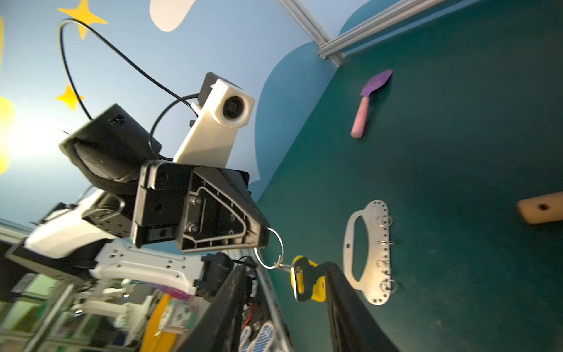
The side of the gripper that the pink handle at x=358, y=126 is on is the right.
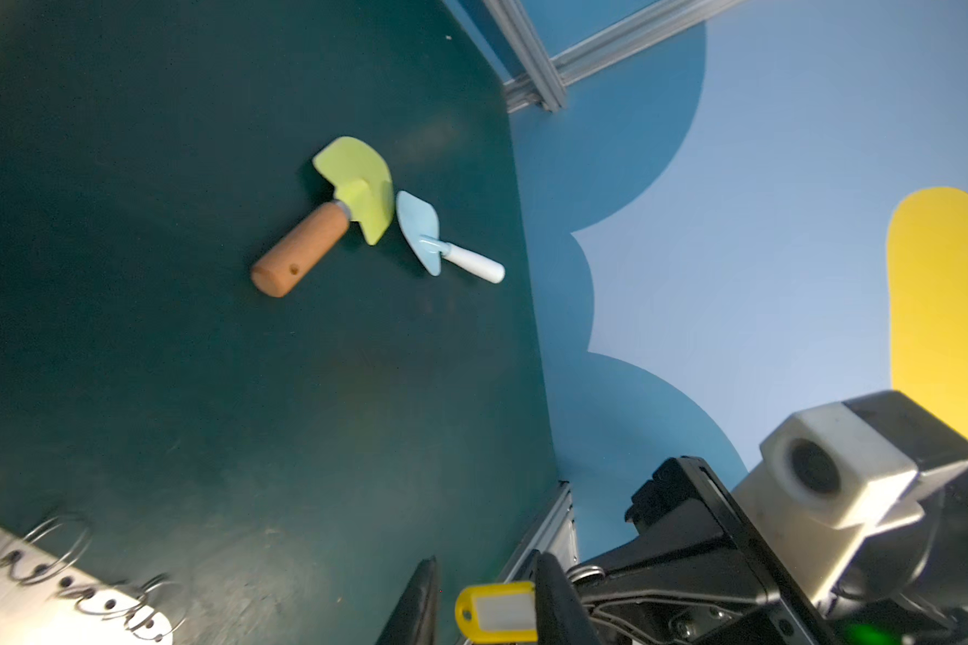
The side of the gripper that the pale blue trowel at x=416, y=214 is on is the left.
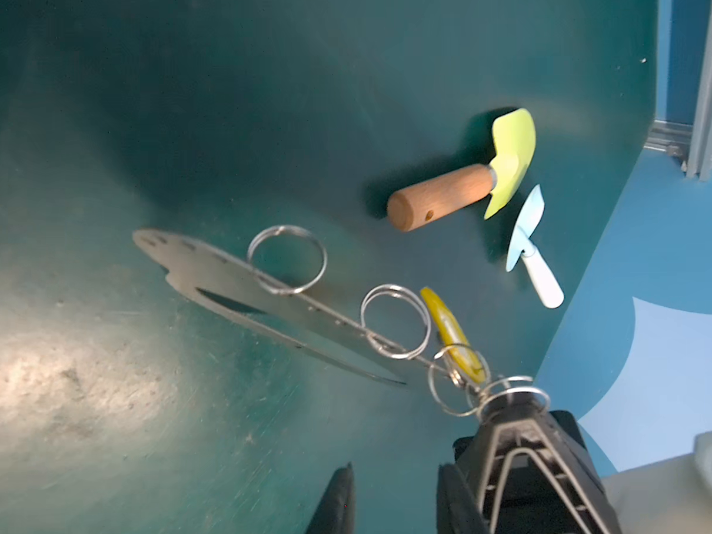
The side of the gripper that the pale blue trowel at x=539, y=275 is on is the right.
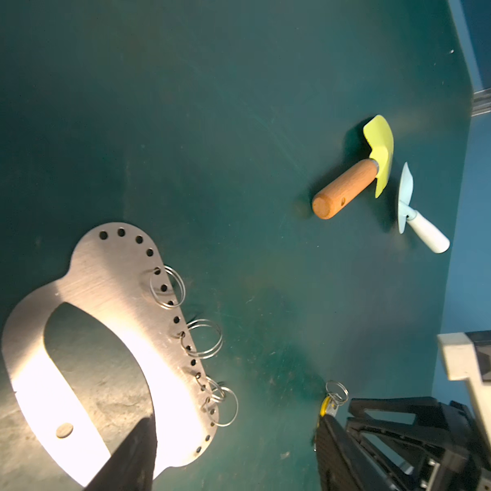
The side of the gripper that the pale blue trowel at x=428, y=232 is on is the right.
